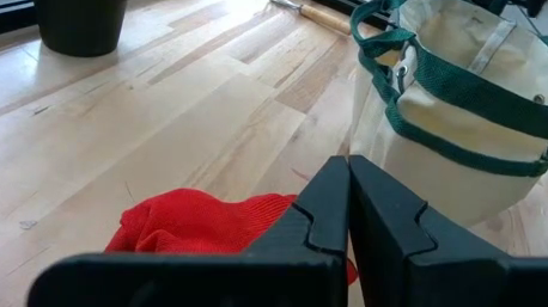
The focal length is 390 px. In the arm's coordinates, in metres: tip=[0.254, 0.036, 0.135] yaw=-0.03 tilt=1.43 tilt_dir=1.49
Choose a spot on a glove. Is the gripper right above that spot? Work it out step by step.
Glove: at (217, 229)
Going straight down, the gripper lands: below the image
Gap right in the image: about -0.030 m
Gap up in the image: about 0.052 m
Image right, in the arm's axes = (cos(yaw), sin(yaw)) = (cos(-0.03), sin(-0.03)) = (1.000, -0.030)
Image up, in the arm's axes = (-sin(yaw), cos(yaw)) = (0.030, 1.000)
Move = gap right * image right + gap up * image up = -0.030 * (1.000, -0.030) + 0.052 * (0.030, 1.000) = (-0.028, 0.053) m
Target = tip + move = (0.254, 0.036) + (-0.028, 0.053) = (0.226, 0.089) m
Distance to move = sqrt((-0.028)^2 + 0.053^2) = 0.060 m
Lined up (within 0.02 m)? 0.060 >= 0.02, so no
